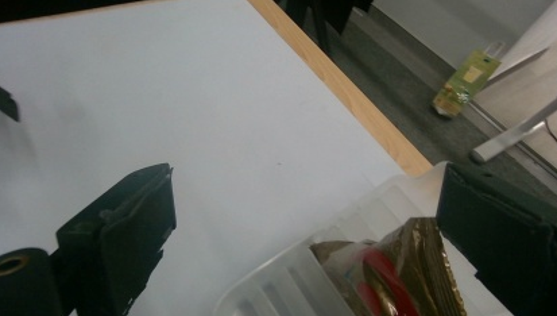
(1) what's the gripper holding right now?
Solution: nothing between its fingers
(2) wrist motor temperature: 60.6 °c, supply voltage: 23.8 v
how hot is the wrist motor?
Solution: the wrist motor is at 60.6 °c.
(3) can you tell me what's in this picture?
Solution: a white tabletop with wood-coloured edging, a clear plastic container with a shiny gold and red packet in it, dark gripper fingers at the sides, and a green and yellow item down on the floor.
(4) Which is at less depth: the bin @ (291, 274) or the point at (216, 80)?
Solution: the bin @ (291, 274)
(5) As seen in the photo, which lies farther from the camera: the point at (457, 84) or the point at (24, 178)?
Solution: the point at (457, 84)
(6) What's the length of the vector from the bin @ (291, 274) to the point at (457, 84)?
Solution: 1257 mm
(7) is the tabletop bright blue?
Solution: no, it's white
